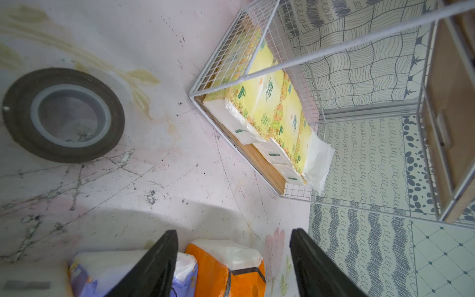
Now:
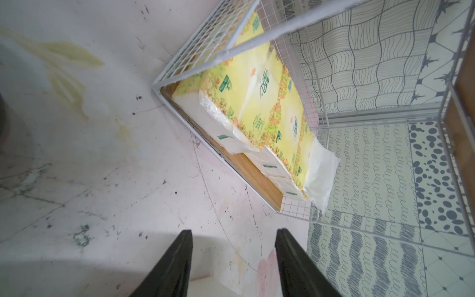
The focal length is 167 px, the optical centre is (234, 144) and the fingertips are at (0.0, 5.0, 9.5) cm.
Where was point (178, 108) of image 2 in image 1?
[206, 110]
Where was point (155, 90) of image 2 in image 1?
[190, 98]
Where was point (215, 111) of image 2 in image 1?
[235, 112]
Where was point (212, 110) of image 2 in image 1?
[233, 111]
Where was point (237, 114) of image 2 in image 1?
[250, 114]
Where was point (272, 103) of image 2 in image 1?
[275, 104]
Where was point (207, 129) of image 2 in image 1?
[227, 125]
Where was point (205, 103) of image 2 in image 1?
[229, 107]
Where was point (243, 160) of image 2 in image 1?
[252, 150]
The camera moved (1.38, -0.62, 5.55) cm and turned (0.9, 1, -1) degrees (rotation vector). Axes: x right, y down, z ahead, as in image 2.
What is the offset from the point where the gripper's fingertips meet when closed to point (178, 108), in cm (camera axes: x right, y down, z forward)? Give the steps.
Same point in image 1: (206, 110)
Lens distortion: small
With the camera's turn undone = (206, 110) rotated by (-0.9, -1, 1) degrees = (204, 112)
Shift in x = 204 - 178 = 26 px
Pixels from centre = 204 - 234 = -30 px
Depth = (focal length * move right - pixels from centre * move ahead) / shift = (167 * 1.38 - (-30) * 5.55) / 26 = (230.46 - (-166.5)) / 26 = 396.96 / 26 = 15.3 cm
Right of the camera ≈ -5.1 cm
Down from the camera ≈ -3.1 cm
Offset = (right, down, depth) - fingertips = (-5.1, -3.1, 15.3) - (0.0, 5.0, 9.5) = (-5.1, -8.1, 5.8) cm
Would the fingertips close on that exact spot? no
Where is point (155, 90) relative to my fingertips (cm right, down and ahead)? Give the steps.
Same point in image 1: (190, 98)
Lens distortion: small
With the camera's turn undone = (190, 98) rotated by (-0.9, -1, 1) degrees = (188, 100)
Shift in x = 188 - 155 = 33 px
Pixels from centre = 188 - 234 = -46 px
Depth = (focal length * move right - pixels from centre * move ahead) / shift = (167 * 1.38 - (-46) * 5.55) / 33 = (230.46 - (-255.3)) / 33 = 485.76 / 33 = 14.7 cm
Right of the camera ≈ -7.0 cm
Down from the camera ≈ -4.5 cm
Offset = (right, down, depth) - fingertips = (-7.0, -4.5, 14.7) - (0.0, 5.0, 9.5) = (-7.0, -9.5, 5.2) cm
Would the fingertips close on that exact spot? no
